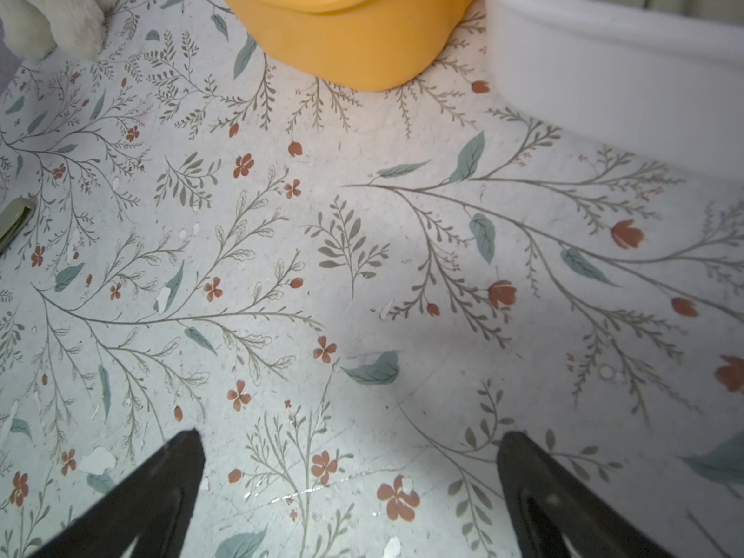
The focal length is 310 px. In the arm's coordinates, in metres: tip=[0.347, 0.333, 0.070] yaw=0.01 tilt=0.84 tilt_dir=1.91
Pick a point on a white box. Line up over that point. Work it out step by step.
White box: at (634, 73)
Going straight down, the gripper lands at: (392, 429)
Gap right in the image ≈ 0.093 m
Gap up in the image ≈ 0.104 m
Image right, in the arm's axes = (cos(yaw), sin(yaw)) = (cos(0.01), sin(0.01)) = (1.000, 0.010)
Image up, in the arm's axes = (-sin(yaw), cos(yaw)) = (-0.010, 1.000)
Move = gap right × image right + gap up × image up = 0.093 × (1.000, 0.010) + 0.104 × (-0.010, 1.000) = (0.092, 0.105) m
Goal = tip + move = (0.347, 0.333) + (0.092, 0.105) = (0.439, 0.438) m
Distance to move = √(0.092² + 0.105²) = 0.140 m
Lined up before moving (within 0.02 m)? 0.140 ≥ 0.02, so no
